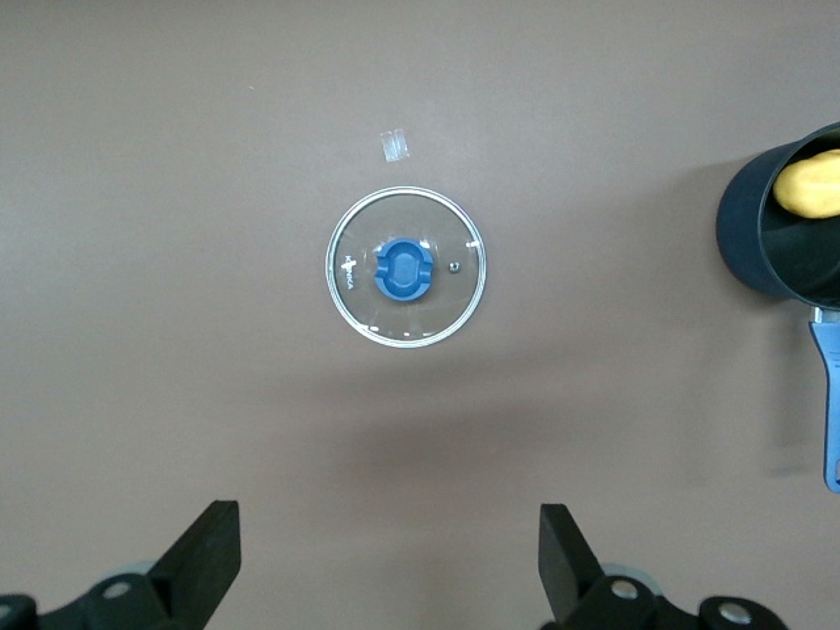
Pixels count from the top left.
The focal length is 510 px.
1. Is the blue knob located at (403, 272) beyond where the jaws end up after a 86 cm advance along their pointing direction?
No
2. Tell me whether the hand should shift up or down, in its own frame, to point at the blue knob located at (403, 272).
Up
